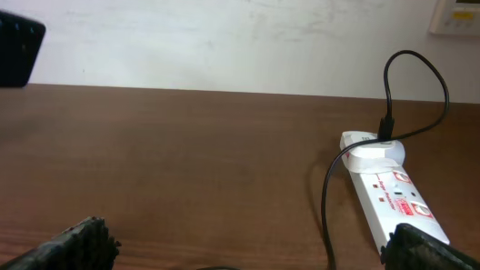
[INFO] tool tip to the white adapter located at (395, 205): 27 centimetres
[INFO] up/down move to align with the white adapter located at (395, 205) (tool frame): down 13 centimetres
